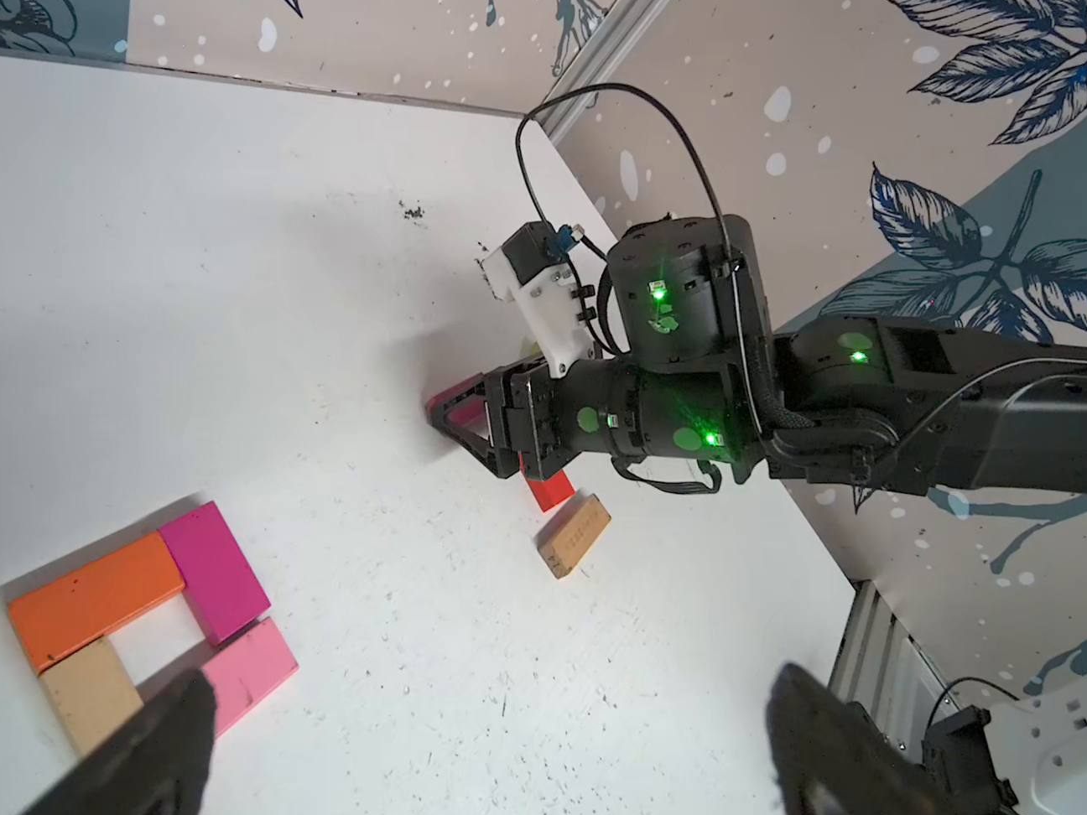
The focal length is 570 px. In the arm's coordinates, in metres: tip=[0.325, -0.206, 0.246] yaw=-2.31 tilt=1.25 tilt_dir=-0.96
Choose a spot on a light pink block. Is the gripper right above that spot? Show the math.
Light pink block: at (257, 662)
Where the gripper would land: (188, 813)
Error right in the image ≈ 0.010 m
Error up in the image ≈ 0.054 m
Image right, in the arm's axes = (cos(yaw), sin(yaw)) = (cos(-2.31), sin(-2.31)) = (-0.674, -0.739)
Image up, in the arm's axes = (-sin(yaw), cos(yaw)) = (0.739, -0.674)
Move = error right × image right + error up × image up = 0.010 × (-0.674, -0.739) + 0.054 × (0.739, -0.674) = (0.033, -0.044) m
Goal = tip + move = (0.325, -0.206) + (0.033, -0.044) = (0.358, -0.250) m
Distance to move = √(0.033² + (-0.044)²) = 0.055 m
Lined up (within 0.02 m)? 0.055 ≥ 0.02, so no
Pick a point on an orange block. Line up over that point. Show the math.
Orange block: at (96, 597)
Where the gripper would land: (188, 813)
Error right in the image ≈ -0.064 m
Error up in the image ≈ 0.067 m
Image right, in the arm's axes = (cos(yaw), sin(yaw)) = (cos(-2.31), sin(-2.31)) = (-0.674, -0.739)
Image up, in the arm's axes = (-sin(yaw), cos(yaw)) = (0.739, -0.674)
Move = error right × image right + error up × image up = -0.064 × (-0.674, -0.739) + 0.067 × (0.739, -0.674) = (0.093, 0.002) m
Goal = tip + move = (0.325, -0.206) + (0.093, 0.002) = (0.418, -0.204) m
Distance to move = √(0.093² + 0.002²) = 0.093 m
Lined up before moving (within 0.02 m)? 0.093 ≥ 0.02, so no
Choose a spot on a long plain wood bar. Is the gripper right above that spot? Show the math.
Long plain wood bar: at (84, 688)
Where the gripper would land: (188, 813)
Error right in the image ≈ -0.055 m
Error up in the image ≈ 0.035 m
Image right, in the arm's axes = (cos(yaw), sin(yaw)) = (cos(-2.31), sin(-2.31)) = (-0.674, -0.739)
Image up, in the arm's axes = (-sin(yaw), cos(yaw)) = (0.739, -0.674)
Move = error right × image right + error up × image up = -0.055 × (-0.674, -0.739) + 0.035 × (0.739, -0.674) = (0.063, 0.017) m
Goal = tip + move = (0.325, -0.206) + (0.063, 0.017) = (0.388, -0.189) m
Distance to move = √(0.063² + 0.017²) = 0.065 m
Lined up (within 0.02 m)? 0.065 ≥ 0.02, so no
